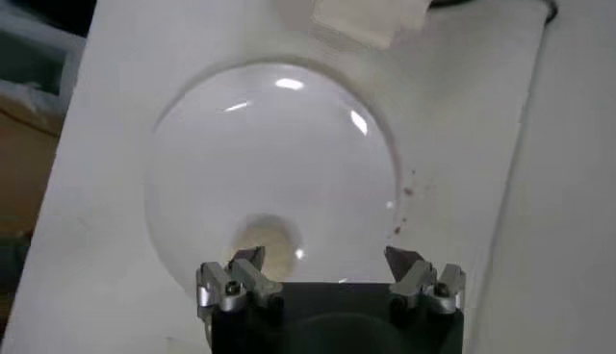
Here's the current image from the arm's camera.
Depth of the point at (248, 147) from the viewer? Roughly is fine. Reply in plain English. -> About 386 mm.
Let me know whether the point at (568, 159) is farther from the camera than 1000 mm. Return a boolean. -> false
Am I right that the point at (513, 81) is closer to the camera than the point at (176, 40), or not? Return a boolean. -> false
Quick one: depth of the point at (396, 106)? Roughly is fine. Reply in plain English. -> I'd estimate 414 mm.
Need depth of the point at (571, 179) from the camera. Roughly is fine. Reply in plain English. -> That's 395 mm.
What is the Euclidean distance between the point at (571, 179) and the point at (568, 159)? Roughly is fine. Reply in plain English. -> It comes to 28 mm.
